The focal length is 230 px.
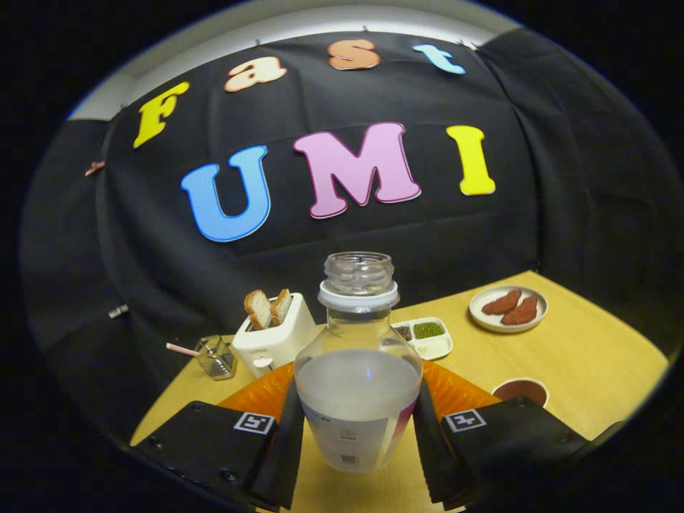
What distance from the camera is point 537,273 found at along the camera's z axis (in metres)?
0.794

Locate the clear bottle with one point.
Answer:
[359,370]

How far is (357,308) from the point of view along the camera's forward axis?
89 millimetres

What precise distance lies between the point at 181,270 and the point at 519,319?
95.9 centimetres

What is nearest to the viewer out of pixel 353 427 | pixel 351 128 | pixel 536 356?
pixel 353 427

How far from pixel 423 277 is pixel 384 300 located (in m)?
0.673

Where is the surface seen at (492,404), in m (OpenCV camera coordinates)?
(0.058, 0.067, 0.059)

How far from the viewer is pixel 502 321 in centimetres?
39.0

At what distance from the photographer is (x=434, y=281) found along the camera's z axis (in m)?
0.722

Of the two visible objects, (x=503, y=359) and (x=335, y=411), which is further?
(x=503, y=359)

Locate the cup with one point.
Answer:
(522, 391)

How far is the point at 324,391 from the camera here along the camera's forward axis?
8.1cm

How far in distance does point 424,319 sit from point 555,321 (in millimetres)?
317

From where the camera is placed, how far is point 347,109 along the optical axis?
0.613m

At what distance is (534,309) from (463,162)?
0.581 metres

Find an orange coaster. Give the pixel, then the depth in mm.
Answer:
[462,389], 83 mm

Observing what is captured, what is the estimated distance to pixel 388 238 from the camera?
2.243 ft

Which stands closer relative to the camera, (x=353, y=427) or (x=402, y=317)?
(x=353, y=427)

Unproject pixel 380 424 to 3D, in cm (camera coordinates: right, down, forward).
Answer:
(1.5, 8.4, 7.6)

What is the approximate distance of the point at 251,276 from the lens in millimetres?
675
